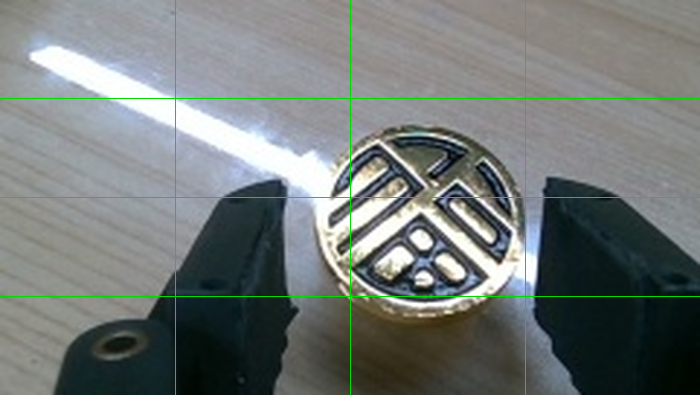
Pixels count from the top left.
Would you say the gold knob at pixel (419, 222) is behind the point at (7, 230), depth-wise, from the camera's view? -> Nope.
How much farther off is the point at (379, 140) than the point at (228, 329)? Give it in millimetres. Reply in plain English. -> About 28 mm.
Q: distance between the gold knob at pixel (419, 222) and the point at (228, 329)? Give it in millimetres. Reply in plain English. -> 35 mm
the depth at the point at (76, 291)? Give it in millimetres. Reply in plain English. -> Estimated at 124 mm.
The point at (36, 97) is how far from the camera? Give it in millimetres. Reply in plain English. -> Somewhere near 142 mm.
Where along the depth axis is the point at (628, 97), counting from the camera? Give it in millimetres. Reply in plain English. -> About 142 mm from the camera.
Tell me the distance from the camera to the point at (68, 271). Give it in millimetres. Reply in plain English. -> Depth: 125 mm.
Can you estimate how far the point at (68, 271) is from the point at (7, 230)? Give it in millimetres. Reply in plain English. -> Somewhere around 16 mm.
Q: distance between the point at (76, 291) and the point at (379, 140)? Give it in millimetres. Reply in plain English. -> Estimated: 69 mm.
